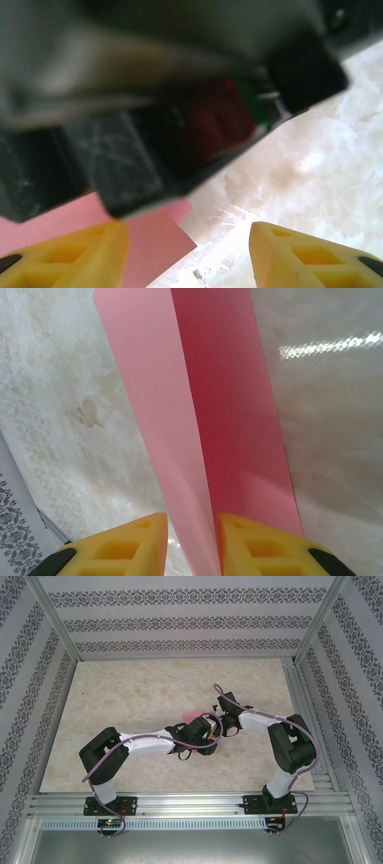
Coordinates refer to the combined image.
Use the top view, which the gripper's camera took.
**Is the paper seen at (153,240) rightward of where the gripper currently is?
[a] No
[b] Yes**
a

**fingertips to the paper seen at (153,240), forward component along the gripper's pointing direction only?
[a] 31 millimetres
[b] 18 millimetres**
a

